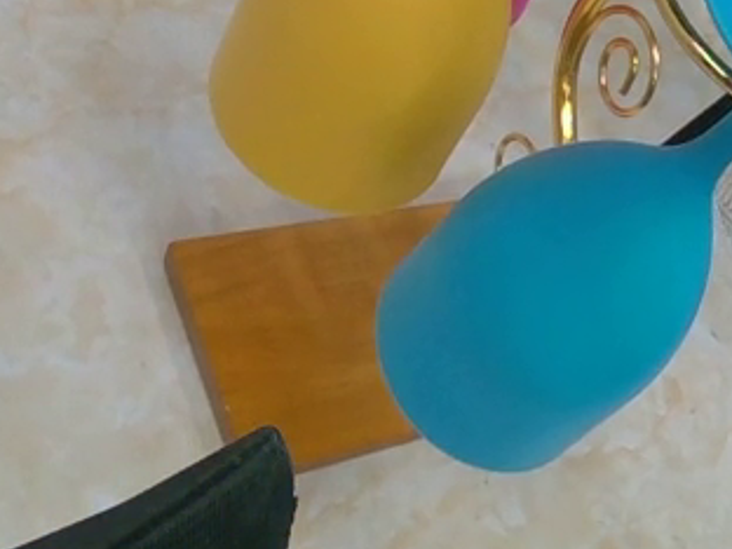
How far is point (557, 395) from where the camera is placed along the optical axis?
0.270m

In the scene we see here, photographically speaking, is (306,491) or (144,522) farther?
(306,491)

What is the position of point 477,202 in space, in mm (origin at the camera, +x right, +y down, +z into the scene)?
(31, -20, 280)

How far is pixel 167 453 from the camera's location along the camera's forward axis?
47.6 centimetres

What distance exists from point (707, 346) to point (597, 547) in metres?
0.160

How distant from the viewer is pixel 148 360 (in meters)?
0.494

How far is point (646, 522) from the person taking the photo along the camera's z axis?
52.8 cm

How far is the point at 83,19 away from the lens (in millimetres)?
577

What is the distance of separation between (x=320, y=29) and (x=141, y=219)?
0.861 feet

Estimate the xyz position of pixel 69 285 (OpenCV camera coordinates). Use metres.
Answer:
(-0.130, 0.006, 0.502)

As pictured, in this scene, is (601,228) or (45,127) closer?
(601,228)

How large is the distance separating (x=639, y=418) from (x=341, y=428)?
181 millimetres

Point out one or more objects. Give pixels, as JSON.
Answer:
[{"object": "hanging blue glass", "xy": [550, 301]}]

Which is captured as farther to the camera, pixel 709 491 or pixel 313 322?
pixel 709 491

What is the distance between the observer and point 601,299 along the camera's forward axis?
25.5cm

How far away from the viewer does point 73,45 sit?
0.568 metres

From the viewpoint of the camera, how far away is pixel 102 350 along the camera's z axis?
1.611 feet

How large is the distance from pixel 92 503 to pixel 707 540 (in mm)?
312
